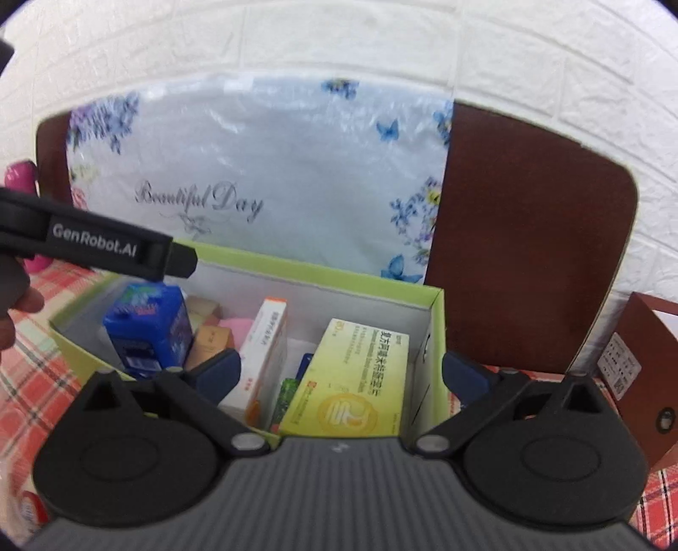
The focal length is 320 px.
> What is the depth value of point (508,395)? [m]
The range from the camera to point (508,395) is 0.072 m.
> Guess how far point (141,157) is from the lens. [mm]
The distance between the lens and point (141,157) is 281 mm.
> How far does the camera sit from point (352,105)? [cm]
The distance from the camera to point (352,105) is 22.9 cm.
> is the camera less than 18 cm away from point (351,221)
No.
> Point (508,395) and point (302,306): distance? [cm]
Measured in 3D, the distance from point (508,395) to point (302,306) is 22.2 cm.
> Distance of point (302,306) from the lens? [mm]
Relative to the camera, point (302,306) sits at a depth of 280 mm.
